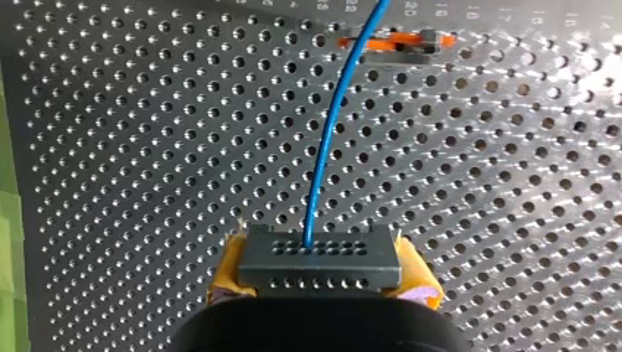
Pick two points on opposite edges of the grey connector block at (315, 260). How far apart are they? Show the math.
Actual size ≈ 4.0 cm
Edge pixels: (242, 260), (398, 260)
Size in pixels = 398 − 242 = 156 px
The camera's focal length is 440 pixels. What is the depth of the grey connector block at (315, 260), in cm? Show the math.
Distance from the camera = focal length × actual size ÷ size in pixels = 440 × 4.0 ÷ 156 = 11.3 cm
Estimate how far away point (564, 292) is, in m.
0.330
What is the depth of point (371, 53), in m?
0.307
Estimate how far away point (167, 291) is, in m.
0.406
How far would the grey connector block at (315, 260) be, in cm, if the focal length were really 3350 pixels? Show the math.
Distance from the camera = focal length × actual size ÷ size in pixels = 3350 × 4.0 ÷ 156 = 85.9 cm
